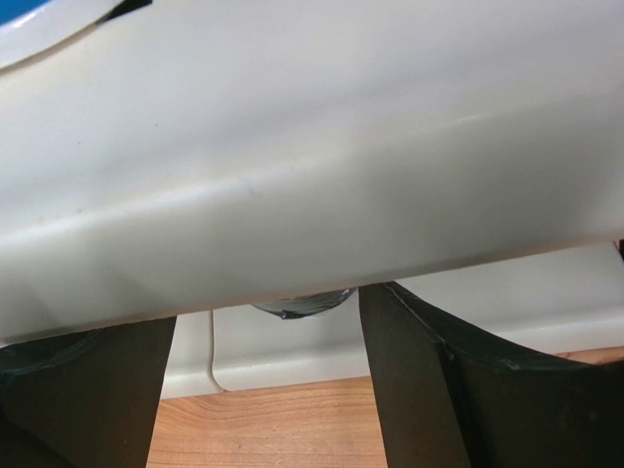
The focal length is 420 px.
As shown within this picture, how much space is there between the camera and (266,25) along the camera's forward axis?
0.07 metres

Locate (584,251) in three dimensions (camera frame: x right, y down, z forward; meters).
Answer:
(0.139, 0.009, 0.230)

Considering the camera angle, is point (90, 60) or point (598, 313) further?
point (598, 313)

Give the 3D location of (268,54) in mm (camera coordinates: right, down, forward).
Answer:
(-7, -27, 62)

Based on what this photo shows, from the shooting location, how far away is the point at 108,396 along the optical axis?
0.09 metres

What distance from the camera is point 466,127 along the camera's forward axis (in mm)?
52

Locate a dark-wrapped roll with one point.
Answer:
(300, 303)

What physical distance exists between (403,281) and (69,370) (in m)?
0.20

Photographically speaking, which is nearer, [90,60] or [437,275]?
[90,60]

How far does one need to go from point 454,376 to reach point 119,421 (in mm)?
72

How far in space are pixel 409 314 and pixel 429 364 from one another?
0.059 ft

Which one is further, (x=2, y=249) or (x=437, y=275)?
(x=437, y=275)

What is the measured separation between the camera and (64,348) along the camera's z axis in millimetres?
74

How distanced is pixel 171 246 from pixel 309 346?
196mm

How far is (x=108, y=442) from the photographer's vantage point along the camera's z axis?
0.09 metres

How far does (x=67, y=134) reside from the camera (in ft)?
0.21

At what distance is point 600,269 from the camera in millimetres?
225

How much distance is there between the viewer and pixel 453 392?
0.242 feet
